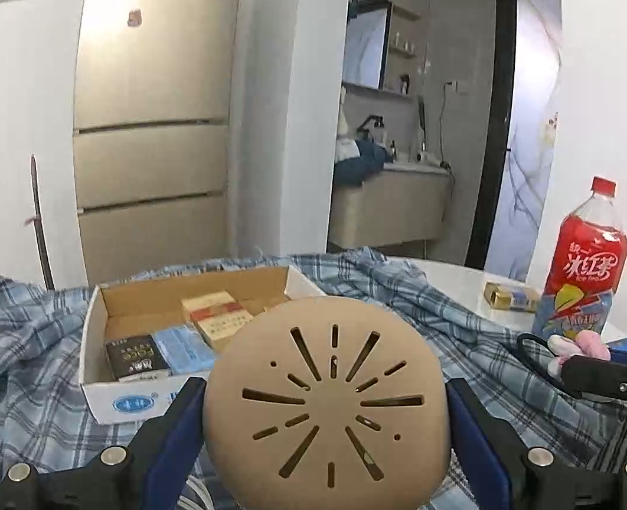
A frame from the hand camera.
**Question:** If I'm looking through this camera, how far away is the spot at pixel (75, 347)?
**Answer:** Approx. 30.8 centimeters

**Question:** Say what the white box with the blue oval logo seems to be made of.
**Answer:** Cardboard

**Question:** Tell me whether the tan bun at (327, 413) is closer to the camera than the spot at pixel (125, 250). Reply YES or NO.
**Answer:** YES

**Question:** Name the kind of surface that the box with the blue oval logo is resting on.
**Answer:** Rumpled blue-grey plaid fabric

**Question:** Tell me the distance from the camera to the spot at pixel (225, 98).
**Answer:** Approx. 110.8 centimeters

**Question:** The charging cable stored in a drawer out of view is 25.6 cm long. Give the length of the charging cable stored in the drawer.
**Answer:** The charging cable is 25.6 cm long.

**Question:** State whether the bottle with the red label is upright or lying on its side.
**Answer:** The bottle is standing upright.

